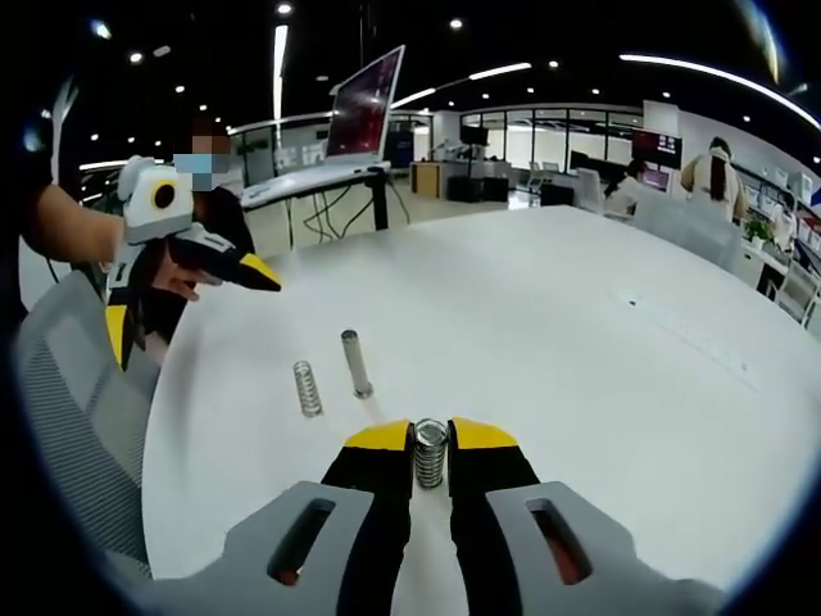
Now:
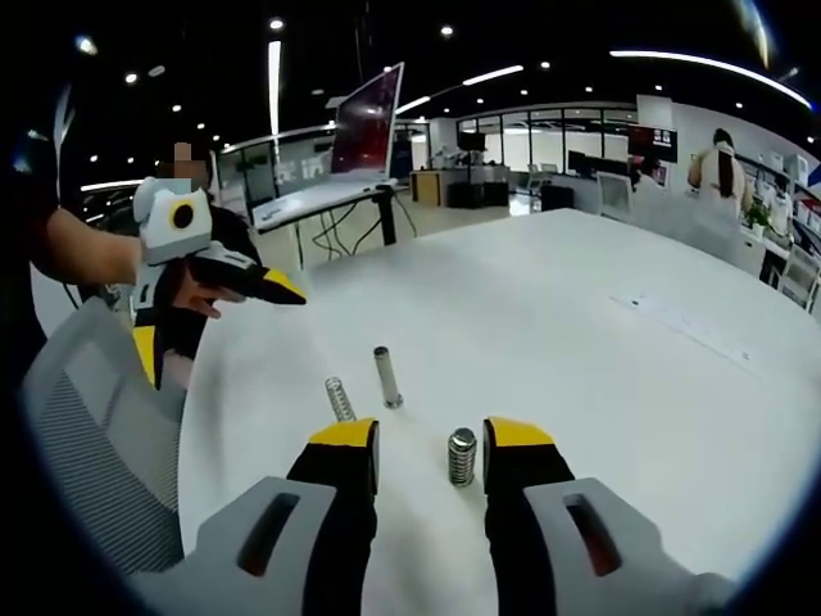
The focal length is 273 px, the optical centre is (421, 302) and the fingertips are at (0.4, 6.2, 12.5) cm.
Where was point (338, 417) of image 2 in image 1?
[302, 404]
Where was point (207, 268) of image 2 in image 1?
[185, 250]
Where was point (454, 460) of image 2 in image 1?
[419, 459]
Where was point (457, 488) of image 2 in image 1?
[425, 489]
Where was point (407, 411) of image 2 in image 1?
[377, 402]
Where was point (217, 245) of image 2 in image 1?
[197, 227]
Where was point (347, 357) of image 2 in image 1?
[320, 340]
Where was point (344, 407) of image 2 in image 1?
[310, 394]
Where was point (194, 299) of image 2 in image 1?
[174, 281]
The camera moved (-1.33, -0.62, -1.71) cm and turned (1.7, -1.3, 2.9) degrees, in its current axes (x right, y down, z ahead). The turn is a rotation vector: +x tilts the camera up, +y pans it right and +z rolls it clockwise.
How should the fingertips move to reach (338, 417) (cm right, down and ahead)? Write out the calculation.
Same point in image 1: (302, 404)
Lens distortion: too large to triangulate
Depth by eye ~ 20.3 cm
Right of the camera ~ -6.8 cm
Down from the camera ~ 9.5 cm
From the fingertips = (right, down, depth) - fingertips = (-6.8, 9.5, 20.3) - (0.4, 6.2, 12.5) = (-7.2, 3.3, 7.8) cm
Between the fingers? no
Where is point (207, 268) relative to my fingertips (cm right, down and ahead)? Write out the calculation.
Same point in image 1: (185, 250)
Lens distortion: too large to triangulate
Depth by eye ~ 19.6 cm
Right of the camera ~ -20.1 cm
Down from the camera ~ -3.1 cm
From the fingertips = (right, down, depth) - fingertips = (-20.1, -3.1, 19.6) - (0.4, 6.2, 12.5) = (-20.5, -9.3, 7.1) cm
Between the fingers? no
